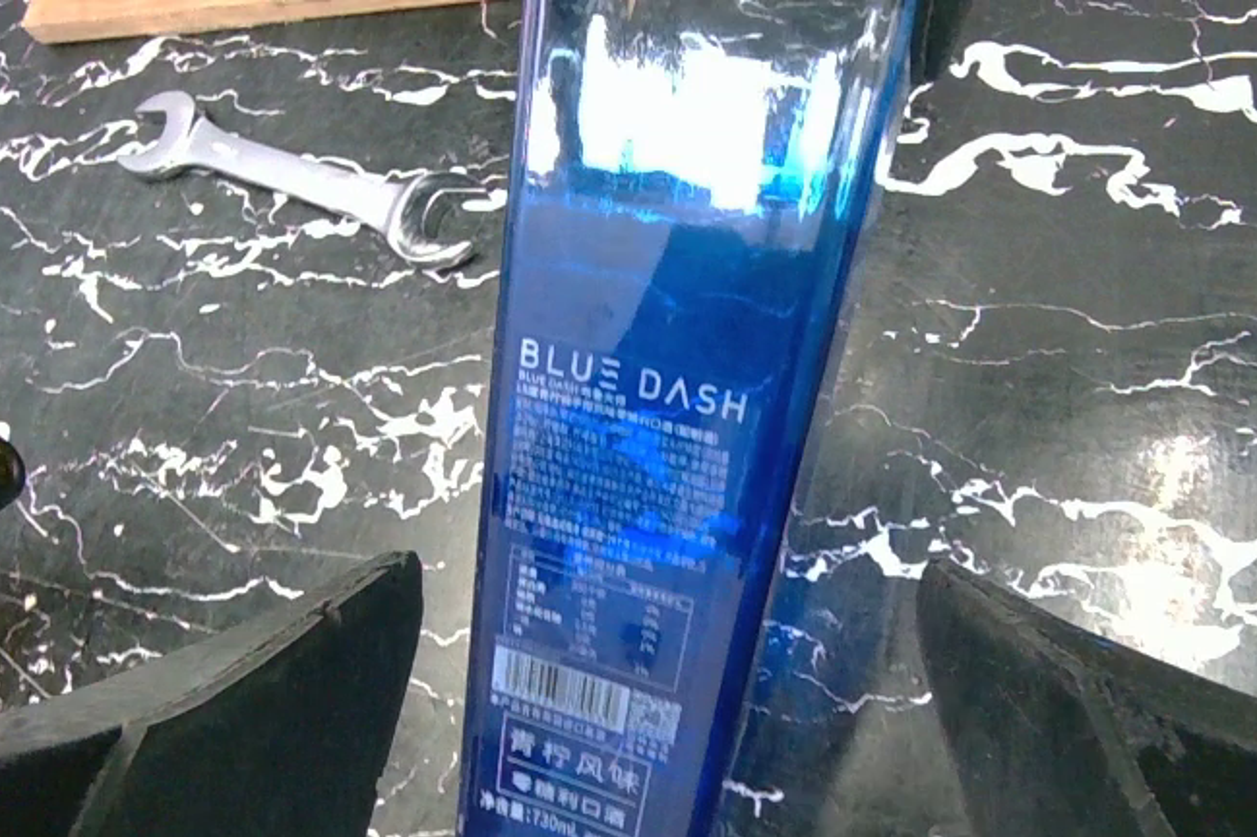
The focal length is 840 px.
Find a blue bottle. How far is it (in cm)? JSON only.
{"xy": [704, 105], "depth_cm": 12.5}
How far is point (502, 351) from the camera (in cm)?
14.8
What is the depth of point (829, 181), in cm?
12.4
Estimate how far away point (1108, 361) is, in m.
0.256
